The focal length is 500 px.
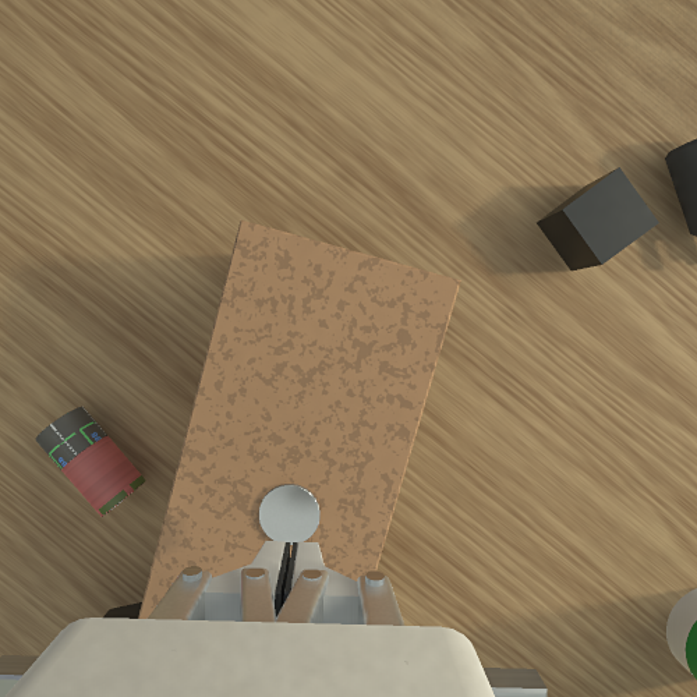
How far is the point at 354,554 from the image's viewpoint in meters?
0.174

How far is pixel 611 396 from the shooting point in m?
0.260

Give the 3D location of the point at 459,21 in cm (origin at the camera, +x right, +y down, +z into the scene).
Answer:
(5.4, -16.0, 24.8)

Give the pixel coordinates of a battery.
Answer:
[89,460]

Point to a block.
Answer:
(597, 222)

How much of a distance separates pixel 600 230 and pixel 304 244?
13.9cm

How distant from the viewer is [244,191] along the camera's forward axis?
0.825 feet

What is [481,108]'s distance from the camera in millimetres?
251

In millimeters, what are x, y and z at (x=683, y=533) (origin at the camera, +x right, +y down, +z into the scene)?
(174, 96, 265)

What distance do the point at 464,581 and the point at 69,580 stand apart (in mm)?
212

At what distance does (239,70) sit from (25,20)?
11.0cm

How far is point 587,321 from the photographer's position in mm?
258

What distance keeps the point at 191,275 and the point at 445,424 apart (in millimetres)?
152

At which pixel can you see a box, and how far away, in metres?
(303,403), 0.171 metres

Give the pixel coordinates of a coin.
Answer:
(289, 513)

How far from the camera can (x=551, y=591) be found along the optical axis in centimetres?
26.6

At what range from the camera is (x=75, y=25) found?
0.246 m

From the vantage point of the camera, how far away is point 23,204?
25.1 cm
